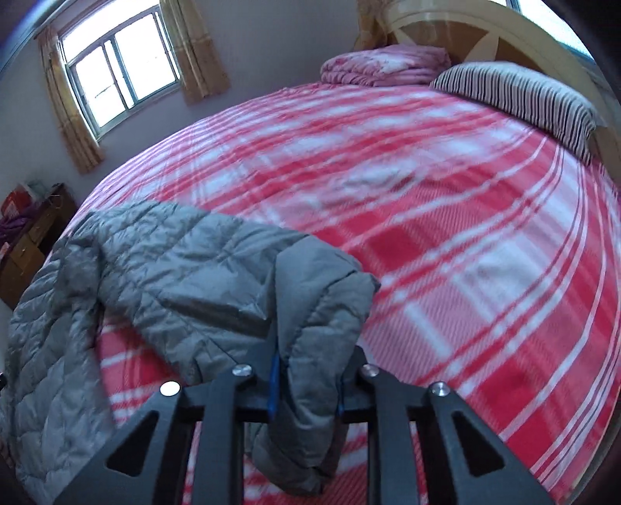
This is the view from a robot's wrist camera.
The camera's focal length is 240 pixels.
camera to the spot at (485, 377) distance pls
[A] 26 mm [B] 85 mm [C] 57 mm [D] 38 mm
B
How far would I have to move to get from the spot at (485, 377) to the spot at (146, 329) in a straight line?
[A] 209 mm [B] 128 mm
A
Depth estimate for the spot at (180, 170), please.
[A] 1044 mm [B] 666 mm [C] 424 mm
C
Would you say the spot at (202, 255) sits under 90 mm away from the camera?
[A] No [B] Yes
A
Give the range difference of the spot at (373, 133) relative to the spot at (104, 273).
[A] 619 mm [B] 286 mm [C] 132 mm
C
